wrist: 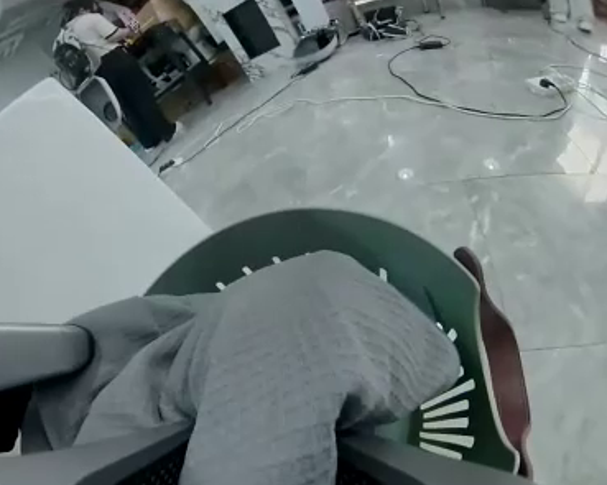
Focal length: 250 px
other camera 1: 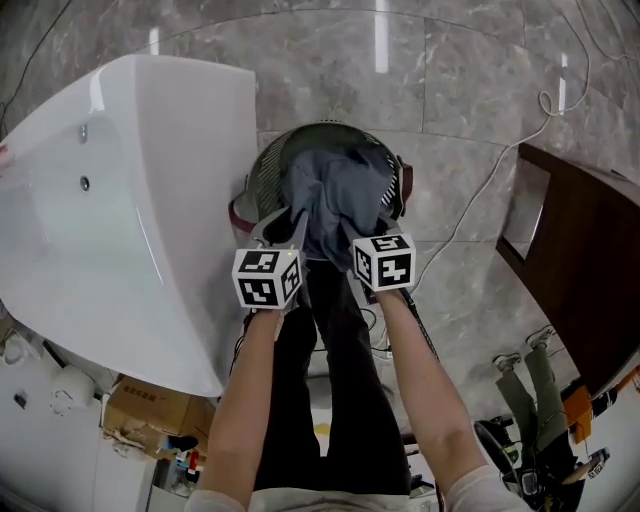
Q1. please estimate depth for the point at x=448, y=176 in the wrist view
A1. 59.5 cm

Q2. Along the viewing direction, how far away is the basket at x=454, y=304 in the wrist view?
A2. 16.1 cm

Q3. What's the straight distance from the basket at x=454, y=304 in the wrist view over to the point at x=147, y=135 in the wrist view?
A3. 250.0 cm

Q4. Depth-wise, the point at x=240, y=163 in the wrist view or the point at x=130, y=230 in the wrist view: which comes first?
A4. the point at x=130, y=230 in the wrist view

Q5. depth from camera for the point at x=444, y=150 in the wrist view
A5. 65.5 cm

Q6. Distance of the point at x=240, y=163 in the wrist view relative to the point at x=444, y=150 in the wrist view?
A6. 74.3 cm

